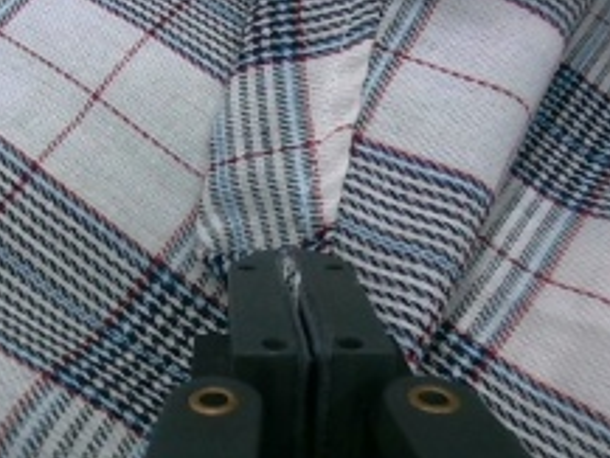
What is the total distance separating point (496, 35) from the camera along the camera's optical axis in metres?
0.161

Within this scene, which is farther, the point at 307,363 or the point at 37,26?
the point at 37,26

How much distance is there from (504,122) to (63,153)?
104 millimetres

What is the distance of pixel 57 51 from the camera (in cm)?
16.0

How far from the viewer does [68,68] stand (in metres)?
0.158

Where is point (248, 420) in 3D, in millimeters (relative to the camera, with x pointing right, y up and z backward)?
(-6, -21, -67)

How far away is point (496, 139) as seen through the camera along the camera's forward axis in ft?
0.453

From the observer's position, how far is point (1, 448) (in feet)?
0.307

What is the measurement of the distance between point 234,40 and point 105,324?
86 mm

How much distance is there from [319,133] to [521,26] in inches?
2.62

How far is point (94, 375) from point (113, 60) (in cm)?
8.6

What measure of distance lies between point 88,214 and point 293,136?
0.051 m

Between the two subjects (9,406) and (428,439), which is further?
(9,406)

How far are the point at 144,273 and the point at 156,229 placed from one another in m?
0.012

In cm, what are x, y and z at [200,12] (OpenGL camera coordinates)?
(-3.0, 6.1, -17.1)

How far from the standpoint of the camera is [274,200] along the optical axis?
128 mm

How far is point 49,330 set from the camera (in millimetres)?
128

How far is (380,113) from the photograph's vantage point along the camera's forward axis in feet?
0.459

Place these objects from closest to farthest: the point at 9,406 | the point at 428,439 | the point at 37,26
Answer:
the point at 428,439
the point at 9,406
the point at 37,26

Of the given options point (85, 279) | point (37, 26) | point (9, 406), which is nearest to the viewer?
point (9, 406)

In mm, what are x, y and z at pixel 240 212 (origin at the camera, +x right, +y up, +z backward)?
(-14, 4, -130)

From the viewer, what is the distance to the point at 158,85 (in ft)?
0.522

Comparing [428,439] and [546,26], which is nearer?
[428,439]
